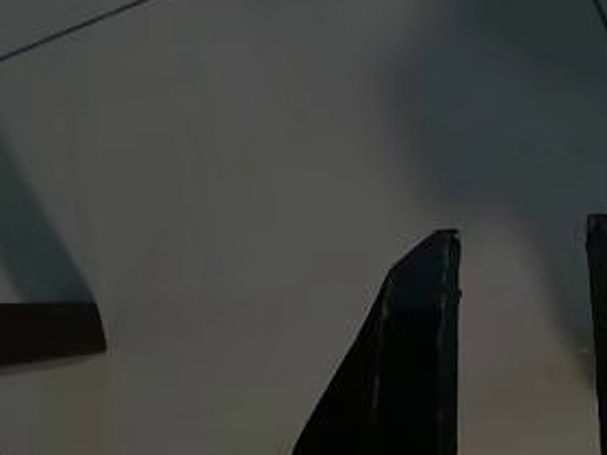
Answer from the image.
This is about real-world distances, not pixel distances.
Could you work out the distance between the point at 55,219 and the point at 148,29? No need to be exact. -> approx. 0.18 meters
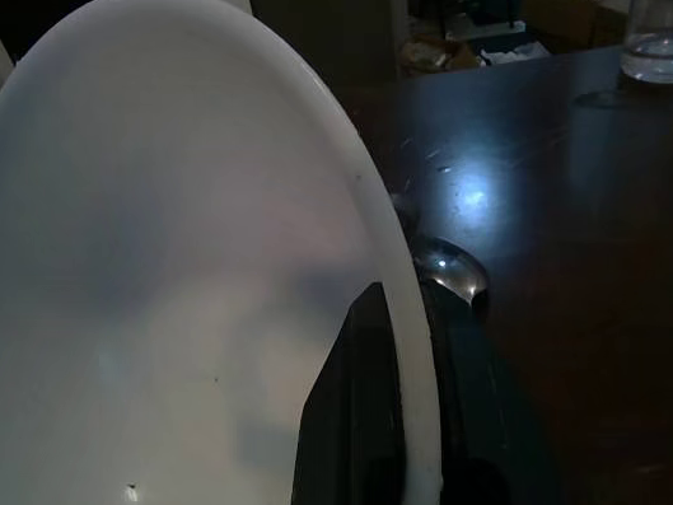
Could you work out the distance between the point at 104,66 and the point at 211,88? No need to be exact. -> approx. 0.02 meters
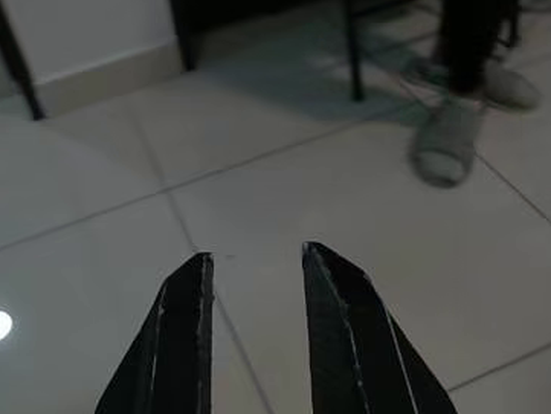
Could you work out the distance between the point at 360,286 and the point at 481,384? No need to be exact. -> approx. 0.88 meters
